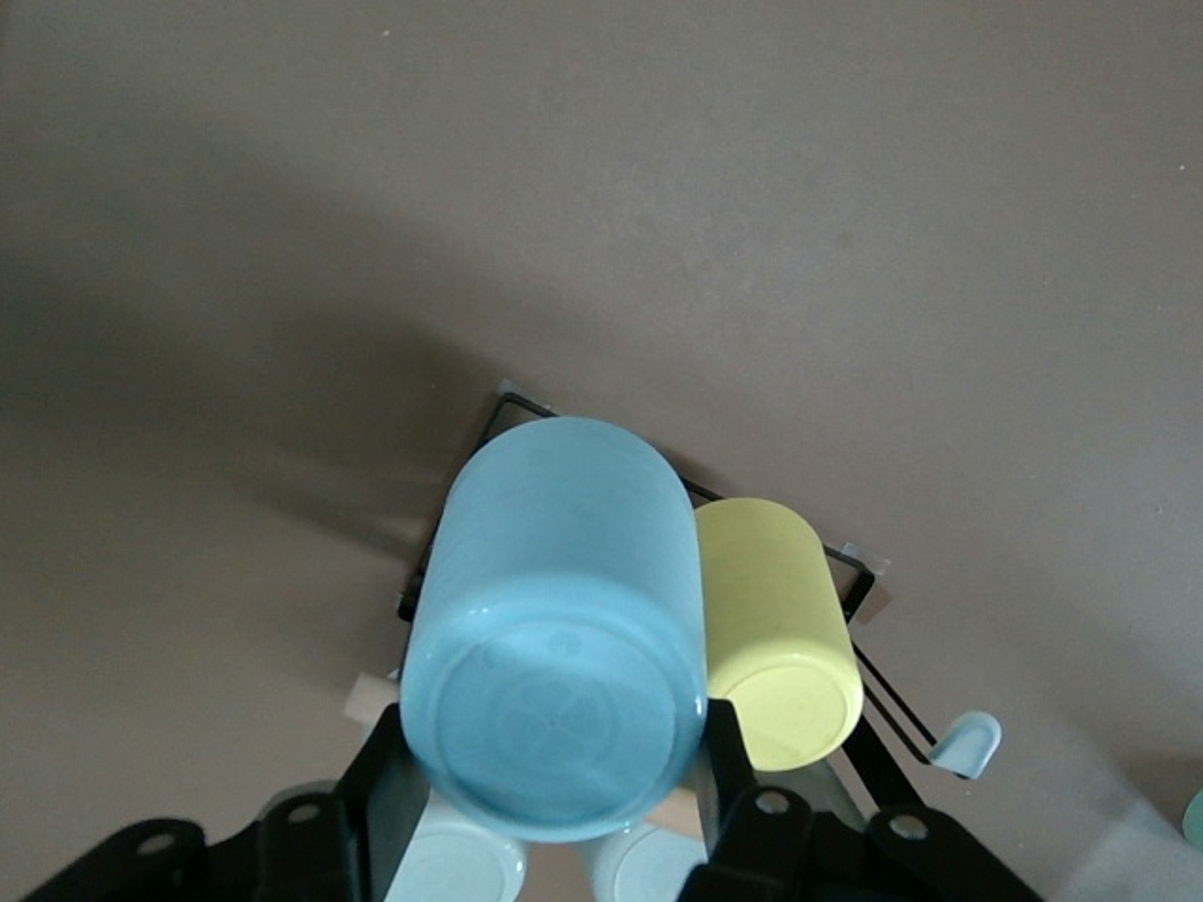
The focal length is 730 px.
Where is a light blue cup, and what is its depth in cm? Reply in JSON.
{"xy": [553, 681], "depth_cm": 12.8}
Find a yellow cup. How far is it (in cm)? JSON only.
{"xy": [779, 647], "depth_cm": 23.7}
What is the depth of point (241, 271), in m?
0.328
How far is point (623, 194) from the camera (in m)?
0.337
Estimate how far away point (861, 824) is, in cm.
26.7
